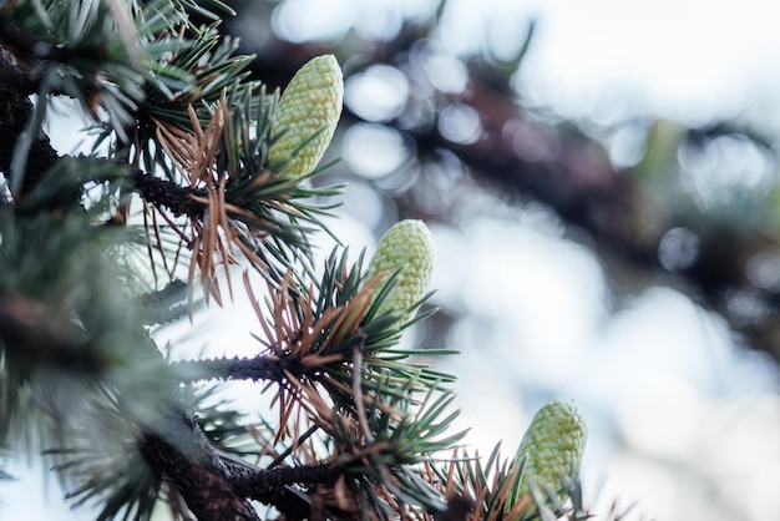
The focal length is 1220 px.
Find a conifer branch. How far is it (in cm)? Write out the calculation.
Location: (238, 368)
Edges: (173, 368), (300, 367)
Apparent size = √((300 - 173)² + (368 - 367)²) = 127 px
Actual size ≈ 3.7 cm
Distance = focal length × actual size / apparent size = 1220 × 3.7 / 127 = 35.5 cm
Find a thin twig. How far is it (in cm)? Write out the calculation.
Location: (359, 387)
Edges: (358, 329), (366, 441)
Apparent size = √((366 - 358)² + (441 - 329)²) = 112 px
Actual size ≈ 3.1 cm
Distance = focal length × actual size / apparent size = 1220 × 3.1 / 112 = 33.8 cm
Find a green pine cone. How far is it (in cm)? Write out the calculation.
Location: (308, 116)
Edges: (287, 173), (329, 55)
Apparent size = √((329 - 287)² + (173 - 55)²) = 125 px
Actual size ≈ 3.8 cm
Distance = focal length × actual size / apparent size = 1220 × 3.8 / 125 = 37.1 cm
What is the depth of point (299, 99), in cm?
36.8
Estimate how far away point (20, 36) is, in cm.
32.7
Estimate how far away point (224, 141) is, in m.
0.358
